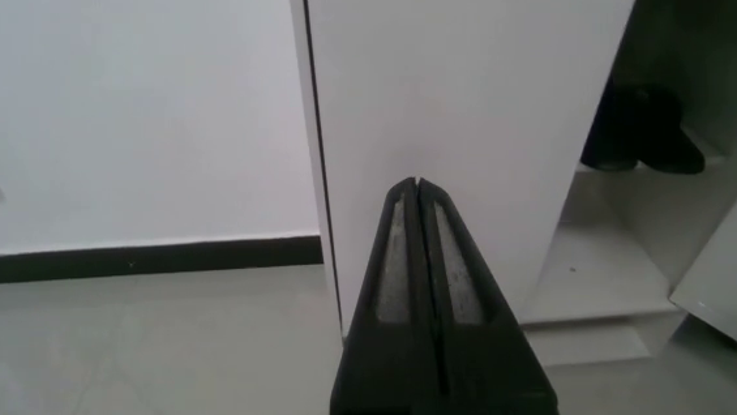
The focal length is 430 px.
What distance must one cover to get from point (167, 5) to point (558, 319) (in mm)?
664

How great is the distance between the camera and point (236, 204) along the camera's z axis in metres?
0.74

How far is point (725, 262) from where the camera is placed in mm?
506

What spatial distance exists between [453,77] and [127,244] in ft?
2.27

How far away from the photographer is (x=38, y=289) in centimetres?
80.9

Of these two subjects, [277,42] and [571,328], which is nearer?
[277,42]

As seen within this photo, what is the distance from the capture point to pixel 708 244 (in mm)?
521

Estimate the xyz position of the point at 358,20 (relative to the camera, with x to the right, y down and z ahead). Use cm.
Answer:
(-0.7, -13.2, 30.3)

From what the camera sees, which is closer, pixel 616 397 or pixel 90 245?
pixel 616 397

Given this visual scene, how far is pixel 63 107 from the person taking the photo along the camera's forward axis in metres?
0.62

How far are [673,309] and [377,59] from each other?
56.8 centimetres

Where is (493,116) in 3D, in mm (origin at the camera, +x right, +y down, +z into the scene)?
(107, -77, 362)

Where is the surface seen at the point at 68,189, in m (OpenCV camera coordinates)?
(-0.487, -0.028, 0.709)

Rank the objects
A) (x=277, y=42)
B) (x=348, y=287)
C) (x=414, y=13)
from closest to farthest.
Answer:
(x=414, y=13), (x=348, y=287), (x=277, y=42)

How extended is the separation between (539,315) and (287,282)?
445mm

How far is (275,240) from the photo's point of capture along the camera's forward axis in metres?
0.79

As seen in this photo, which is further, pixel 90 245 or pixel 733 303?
pixel 90 245

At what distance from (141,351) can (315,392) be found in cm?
30.3

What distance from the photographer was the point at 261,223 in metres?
0.77

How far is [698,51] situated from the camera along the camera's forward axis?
0.54m

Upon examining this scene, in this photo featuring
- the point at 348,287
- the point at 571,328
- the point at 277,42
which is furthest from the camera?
the point at 571,328

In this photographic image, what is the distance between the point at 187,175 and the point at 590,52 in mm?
602

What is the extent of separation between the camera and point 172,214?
75.1 centimetres
